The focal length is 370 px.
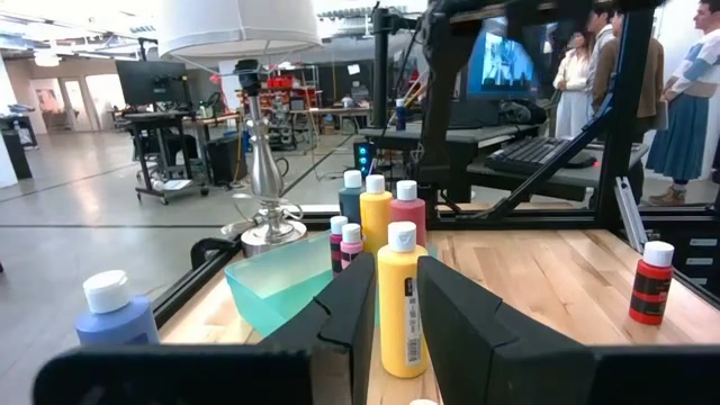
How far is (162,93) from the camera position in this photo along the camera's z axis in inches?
137.19

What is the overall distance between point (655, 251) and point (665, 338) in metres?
0.101

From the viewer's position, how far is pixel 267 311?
41.9cm

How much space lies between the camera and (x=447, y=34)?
554 mm

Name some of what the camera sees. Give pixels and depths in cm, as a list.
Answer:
- table (540, 276): 56.7 cm

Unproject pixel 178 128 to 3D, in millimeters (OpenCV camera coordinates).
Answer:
(-1860, -777, 3642)

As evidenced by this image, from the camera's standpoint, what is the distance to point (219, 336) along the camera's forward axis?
1.520ft

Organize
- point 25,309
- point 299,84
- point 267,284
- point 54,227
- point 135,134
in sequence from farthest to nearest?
1. point 299,84
2. point 135,134
3. point 54,227
4. point 25,309
5. point 267,284

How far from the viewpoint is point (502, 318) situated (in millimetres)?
67

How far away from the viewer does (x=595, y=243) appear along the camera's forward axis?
0.662m

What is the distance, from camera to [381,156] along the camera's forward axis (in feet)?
4.185

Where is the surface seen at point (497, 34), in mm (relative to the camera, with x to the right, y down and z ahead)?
(398, -509, 1072)

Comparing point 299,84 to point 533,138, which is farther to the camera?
point 299,84

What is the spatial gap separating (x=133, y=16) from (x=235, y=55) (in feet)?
18.137

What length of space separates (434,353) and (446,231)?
0.676 meters

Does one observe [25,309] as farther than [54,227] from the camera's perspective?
No

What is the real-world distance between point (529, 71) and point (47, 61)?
20.715ft

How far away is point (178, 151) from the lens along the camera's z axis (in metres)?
3.823
